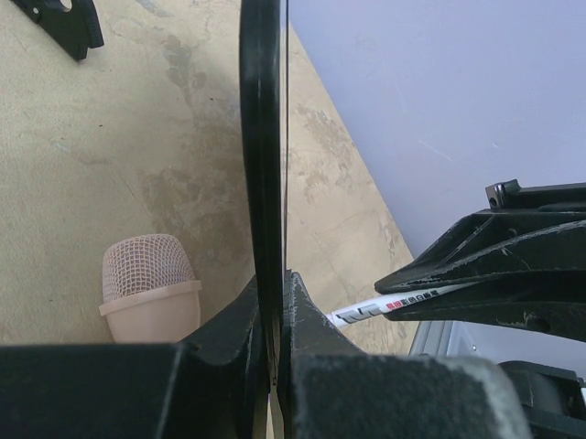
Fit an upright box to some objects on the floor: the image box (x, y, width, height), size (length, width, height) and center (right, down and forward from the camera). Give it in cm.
- beige mesh basket: [100, 234, 101, 108], [5.3, 3.7, 4.9], [-7.9, 3.9, 18.3] cm

